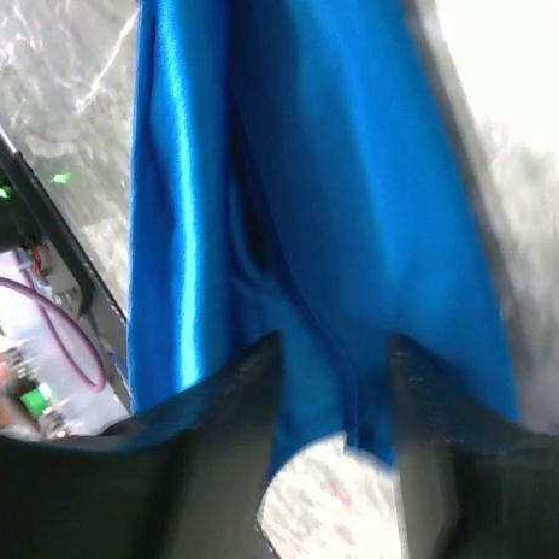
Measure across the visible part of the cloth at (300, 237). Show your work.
Actual size ≈ 9.6 cm
Edge pixels: (131, 237), (478, 237)
Apparent size = 478 − 131 = 347 px
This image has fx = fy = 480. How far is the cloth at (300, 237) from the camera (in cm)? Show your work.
Distance from the camera = focal length × actual size / apparent size = 480 × 9.6 / 347 = 13.3 cm
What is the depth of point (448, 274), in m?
0.12
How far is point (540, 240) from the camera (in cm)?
11.2
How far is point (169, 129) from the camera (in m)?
0.12
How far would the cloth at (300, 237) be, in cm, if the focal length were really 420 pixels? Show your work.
Distance from the camera = focal length × actual size / apparent size = 420 × 9.6 / 347 = 11.6 cm
